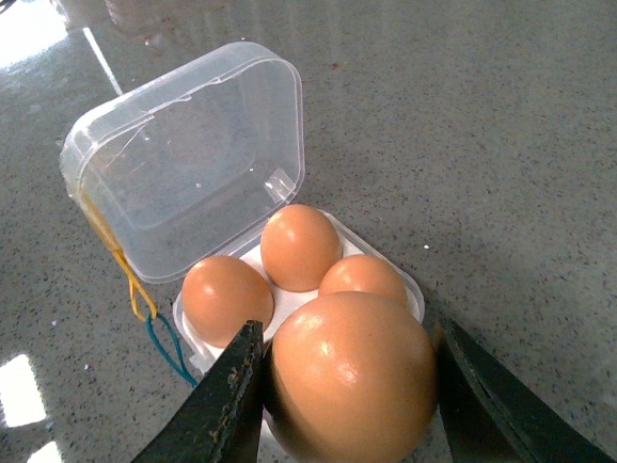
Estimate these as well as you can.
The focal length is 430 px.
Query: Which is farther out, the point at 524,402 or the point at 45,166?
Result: point at 45,166
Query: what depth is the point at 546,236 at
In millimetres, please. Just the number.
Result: 248
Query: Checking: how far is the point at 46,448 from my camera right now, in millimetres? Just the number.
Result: 207
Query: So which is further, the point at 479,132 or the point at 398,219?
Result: point at 479,132
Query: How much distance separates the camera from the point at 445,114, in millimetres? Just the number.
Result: 348
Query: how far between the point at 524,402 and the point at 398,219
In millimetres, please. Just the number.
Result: 213
